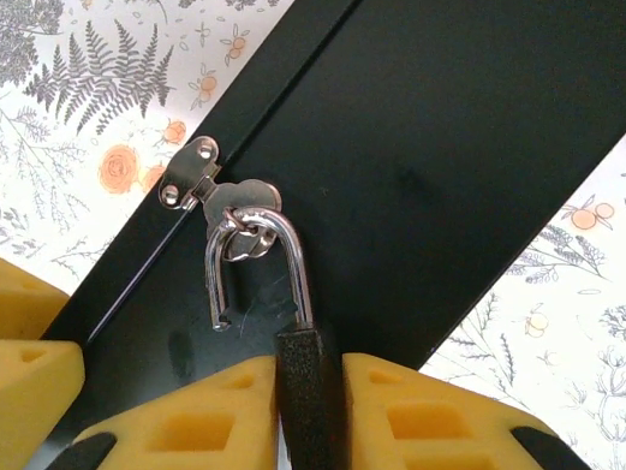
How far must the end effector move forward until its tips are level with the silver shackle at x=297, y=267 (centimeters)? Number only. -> 1.5
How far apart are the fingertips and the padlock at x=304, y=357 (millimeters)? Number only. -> 13
